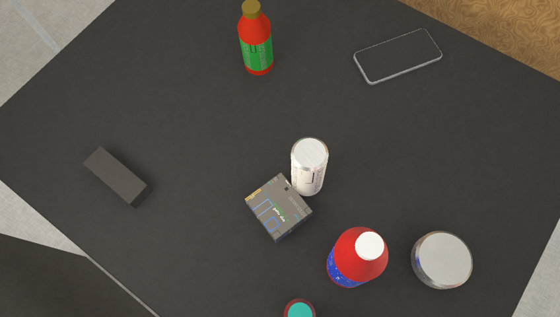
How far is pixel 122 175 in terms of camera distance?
66.6 cm

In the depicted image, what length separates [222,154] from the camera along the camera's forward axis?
0.708 meters

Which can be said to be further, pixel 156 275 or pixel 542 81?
pixel 542 81

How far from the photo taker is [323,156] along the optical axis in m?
0.556

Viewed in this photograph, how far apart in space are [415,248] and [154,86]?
551 mm

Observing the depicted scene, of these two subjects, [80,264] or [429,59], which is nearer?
[429,59]

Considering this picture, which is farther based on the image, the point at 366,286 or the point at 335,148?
the point at 335,148

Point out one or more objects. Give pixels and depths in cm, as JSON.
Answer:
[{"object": "can", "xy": [442, 260], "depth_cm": 59.5}, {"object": "box", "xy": [279, 207], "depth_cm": 63.9}, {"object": "bottle", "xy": [357, 257], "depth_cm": 46.1}]

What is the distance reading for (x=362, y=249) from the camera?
0.439m

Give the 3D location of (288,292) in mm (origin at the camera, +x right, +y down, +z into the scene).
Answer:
(13, 209, 619)

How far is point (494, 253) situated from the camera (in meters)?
0.630

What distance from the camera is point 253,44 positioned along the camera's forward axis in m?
0.679

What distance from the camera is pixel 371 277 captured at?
483 mm

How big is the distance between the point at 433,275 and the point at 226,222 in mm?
331

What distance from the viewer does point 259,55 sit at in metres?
0.707

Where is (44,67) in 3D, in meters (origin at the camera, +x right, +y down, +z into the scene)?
(-0.468, -0.180, 0.789)

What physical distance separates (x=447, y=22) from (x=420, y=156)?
44.9 centimetres

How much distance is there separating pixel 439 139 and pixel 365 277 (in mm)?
338
